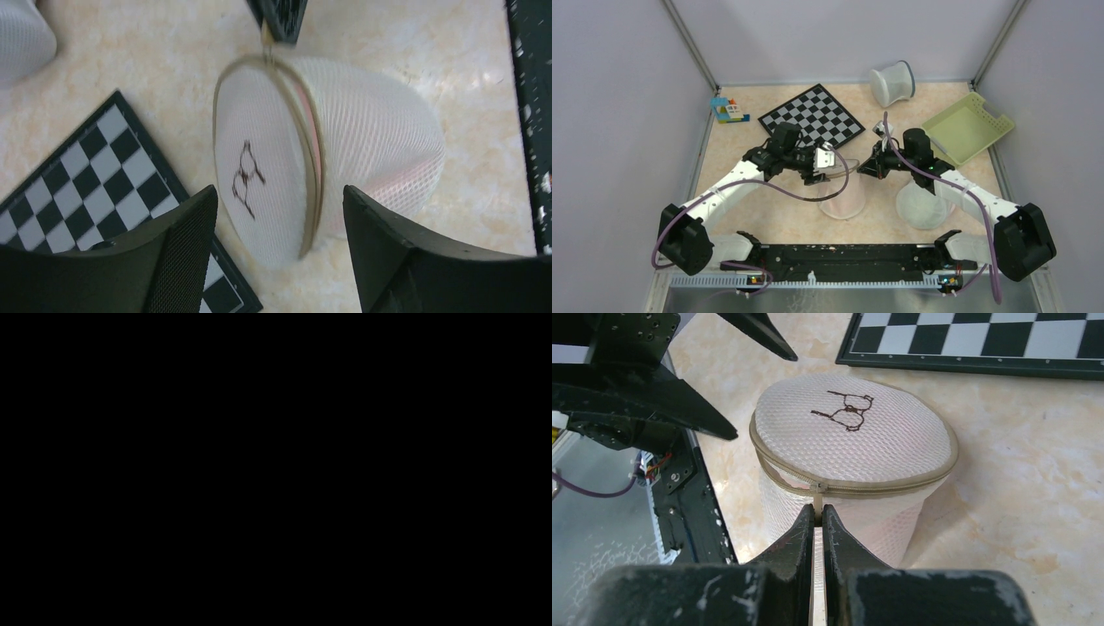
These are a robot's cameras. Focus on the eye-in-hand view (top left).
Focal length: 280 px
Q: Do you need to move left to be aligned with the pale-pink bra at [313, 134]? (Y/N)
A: N
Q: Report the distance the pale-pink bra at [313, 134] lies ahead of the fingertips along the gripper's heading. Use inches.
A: 1.2 in or so.
